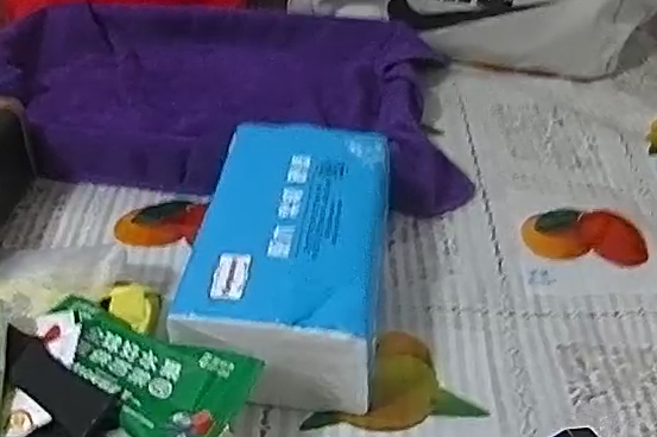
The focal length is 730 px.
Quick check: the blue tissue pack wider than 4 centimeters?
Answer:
Yes
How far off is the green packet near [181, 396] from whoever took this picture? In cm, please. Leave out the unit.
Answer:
29.8
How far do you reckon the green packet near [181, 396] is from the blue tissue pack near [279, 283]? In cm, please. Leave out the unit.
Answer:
6.6
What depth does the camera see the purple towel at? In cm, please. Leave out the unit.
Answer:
57.0
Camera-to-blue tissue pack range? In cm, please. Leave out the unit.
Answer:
32.0
